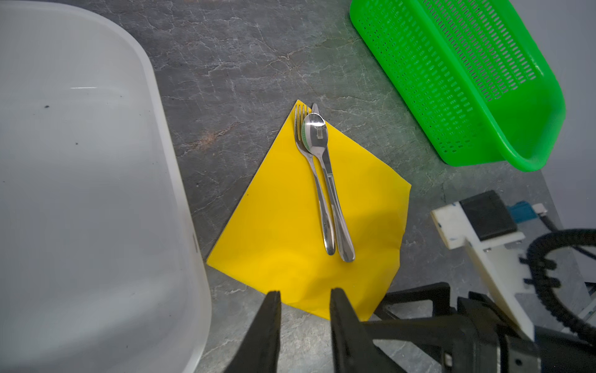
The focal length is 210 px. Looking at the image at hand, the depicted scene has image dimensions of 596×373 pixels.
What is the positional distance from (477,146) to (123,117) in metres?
0.41

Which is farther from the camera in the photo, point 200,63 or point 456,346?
point 200,63

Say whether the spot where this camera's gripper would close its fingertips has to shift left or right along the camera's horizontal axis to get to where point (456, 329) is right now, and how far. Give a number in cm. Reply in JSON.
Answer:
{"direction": "right", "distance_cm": 9.6}

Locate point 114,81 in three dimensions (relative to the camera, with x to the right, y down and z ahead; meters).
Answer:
(-0.175, -0.088, 0.195)

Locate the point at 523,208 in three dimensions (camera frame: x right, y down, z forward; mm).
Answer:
(166, 18, 156)

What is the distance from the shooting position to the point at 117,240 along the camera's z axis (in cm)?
17.0

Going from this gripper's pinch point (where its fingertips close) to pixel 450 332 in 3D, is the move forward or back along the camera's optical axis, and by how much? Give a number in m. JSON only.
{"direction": "forward", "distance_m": 0.035}

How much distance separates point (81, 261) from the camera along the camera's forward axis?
0.521 ft

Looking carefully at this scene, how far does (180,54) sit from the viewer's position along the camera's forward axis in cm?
22.9

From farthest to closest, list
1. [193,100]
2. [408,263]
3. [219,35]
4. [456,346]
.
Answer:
[408,263] > [219,35] > [193,100] > [456,346]

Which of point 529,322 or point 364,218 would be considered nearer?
point 529,322

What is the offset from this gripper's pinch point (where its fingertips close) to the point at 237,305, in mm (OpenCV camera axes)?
(-57, 54, 98)

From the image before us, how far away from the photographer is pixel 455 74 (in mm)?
250

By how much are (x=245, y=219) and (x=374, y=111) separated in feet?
0.78

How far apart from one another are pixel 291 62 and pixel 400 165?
20.6 centimetres

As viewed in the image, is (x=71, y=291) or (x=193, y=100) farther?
(x=193, y=100)

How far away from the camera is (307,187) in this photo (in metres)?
0.24

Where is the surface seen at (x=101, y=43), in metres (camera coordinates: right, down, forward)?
(-0.151, -0.098, 0.158)

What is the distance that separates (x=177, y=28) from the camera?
23.5cm

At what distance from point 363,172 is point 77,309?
29.4 centimetres

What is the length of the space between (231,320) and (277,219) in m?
0.09

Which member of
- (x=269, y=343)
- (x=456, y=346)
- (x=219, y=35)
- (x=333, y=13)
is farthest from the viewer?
(x=333, y=13)

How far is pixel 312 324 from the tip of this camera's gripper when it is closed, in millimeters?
143

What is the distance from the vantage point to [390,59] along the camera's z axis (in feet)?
1.04

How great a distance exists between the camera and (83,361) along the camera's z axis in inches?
5.79

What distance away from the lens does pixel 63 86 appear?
18.2 cm

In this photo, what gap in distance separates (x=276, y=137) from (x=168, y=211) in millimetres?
130
